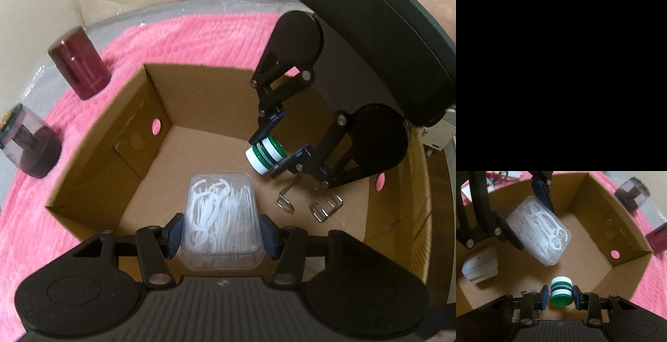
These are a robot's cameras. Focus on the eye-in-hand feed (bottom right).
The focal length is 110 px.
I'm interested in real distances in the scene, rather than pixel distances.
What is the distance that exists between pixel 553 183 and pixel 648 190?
41.2cm

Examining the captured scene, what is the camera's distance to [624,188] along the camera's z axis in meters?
0.38

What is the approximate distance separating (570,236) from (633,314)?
0.413 feet

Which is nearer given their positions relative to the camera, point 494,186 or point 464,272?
point 464,272

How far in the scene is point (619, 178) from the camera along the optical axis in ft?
2.04

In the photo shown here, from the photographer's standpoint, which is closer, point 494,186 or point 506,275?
point 506,275

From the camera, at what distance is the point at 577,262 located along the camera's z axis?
25.5 centimetres

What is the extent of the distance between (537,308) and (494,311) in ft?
0.15

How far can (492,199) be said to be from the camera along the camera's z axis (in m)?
0.12

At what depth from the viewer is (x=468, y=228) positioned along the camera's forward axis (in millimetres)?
62

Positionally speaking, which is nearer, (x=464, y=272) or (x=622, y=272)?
(x=464, y=272)

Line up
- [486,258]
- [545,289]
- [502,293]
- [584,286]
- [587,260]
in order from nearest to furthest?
[545,289], [486,258], [502,293], [584,286], [587,260]

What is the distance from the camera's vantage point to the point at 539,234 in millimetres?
134

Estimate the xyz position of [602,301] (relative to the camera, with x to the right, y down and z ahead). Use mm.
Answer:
(35, 38, 90)

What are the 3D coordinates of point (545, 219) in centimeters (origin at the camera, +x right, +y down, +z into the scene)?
(-1.9, -4.6, 13.8)

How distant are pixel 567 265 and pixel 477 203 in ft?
0.67

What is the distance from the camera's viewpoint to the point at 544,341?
0.04 meters

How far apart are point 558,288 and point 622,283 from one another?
0.367 feet

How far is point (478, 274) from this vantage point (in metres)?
0.14

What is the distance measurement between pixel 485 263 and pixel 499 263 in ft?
0.17

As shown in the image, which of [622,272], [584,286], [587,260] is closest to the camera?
[622,272]

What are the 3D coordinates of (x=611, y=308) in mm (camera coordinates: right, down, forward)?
(37, 38, 74)

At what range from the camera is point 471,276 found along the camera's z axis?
0.14 metres
